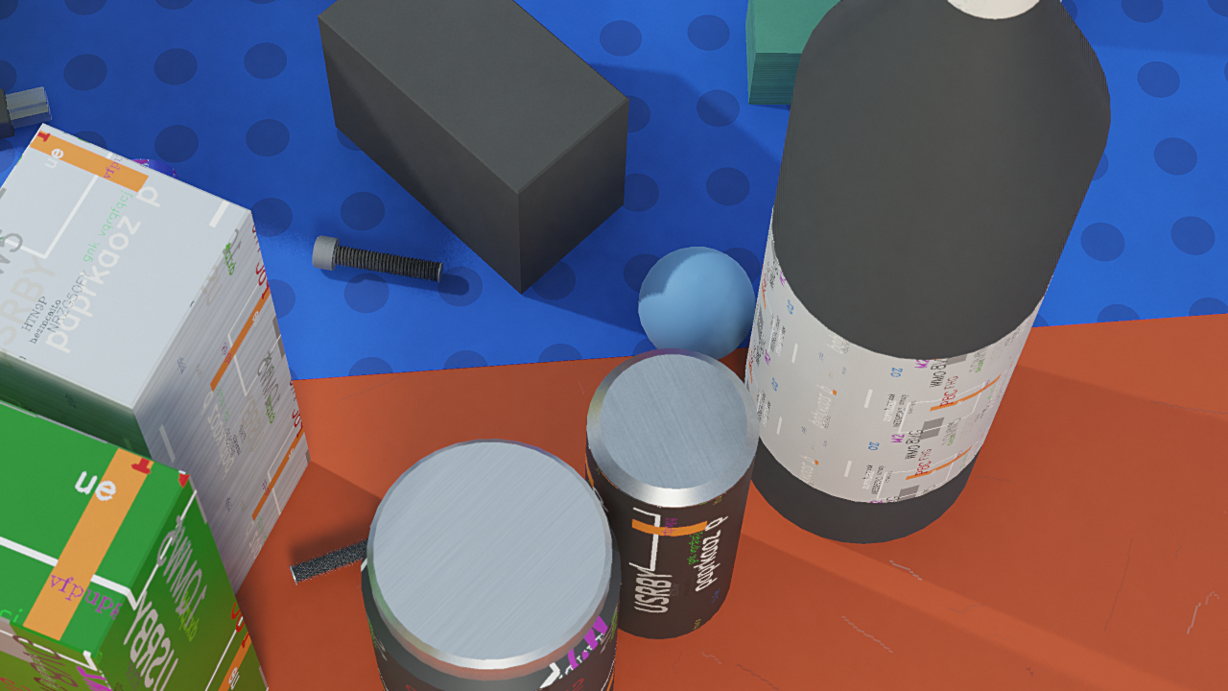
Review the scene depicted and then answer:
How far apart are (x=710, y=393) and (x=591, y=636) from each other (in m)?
0.085

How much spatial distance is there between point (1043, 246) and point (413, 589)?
0.204 metres

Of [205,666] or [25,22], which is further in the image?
[25,22]

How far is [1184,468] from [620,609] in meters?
0.218

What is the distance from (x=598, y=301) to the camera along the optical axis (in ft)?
2.910

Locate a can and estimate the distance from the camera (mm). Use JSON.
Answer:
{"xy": [672, 484], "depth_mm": 712}

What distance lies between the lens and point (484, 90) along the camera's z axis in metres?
0.834

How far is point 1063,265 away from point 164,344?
1.239ft

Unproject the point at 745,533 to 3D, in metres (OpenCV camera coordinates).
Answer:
(0.047, 0.067, 0.849)

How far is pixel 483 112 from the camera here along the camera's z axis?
2.723 feet

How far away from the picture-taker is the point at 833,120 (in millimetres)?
639

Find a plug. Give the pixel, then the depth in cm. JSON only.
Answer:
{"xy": [22, 109], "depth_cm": 90.6}

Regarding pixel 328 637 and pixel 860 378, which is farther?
pixel 328 637

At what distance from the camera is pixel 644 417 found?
721 mm

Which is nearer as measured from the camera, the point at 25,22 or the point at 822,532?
the point at 822,532

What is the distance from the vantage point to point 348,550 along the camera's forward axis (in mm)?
831

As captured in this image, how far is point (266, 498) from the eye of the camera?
821 mm

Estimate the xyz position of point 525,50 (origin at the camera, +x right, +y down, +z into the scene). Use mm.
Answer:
(-32, -105, 842)

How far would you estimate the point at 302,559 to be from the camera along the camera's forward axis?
841 millimetres
